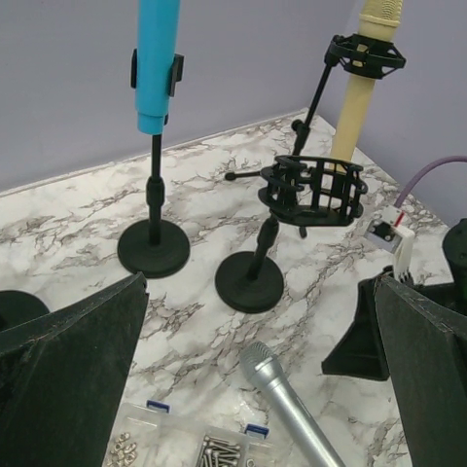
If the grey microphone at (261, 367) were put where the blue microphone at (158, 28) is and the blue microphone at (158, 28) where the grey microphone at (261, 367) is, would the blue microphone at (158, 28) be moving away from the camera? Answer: yes
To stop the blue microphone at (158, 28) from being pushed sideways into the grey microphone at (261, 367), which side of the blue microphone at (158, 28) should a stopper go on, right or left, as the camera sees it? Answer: right
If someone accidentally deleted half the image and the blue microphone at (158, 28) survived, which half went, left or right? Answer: right
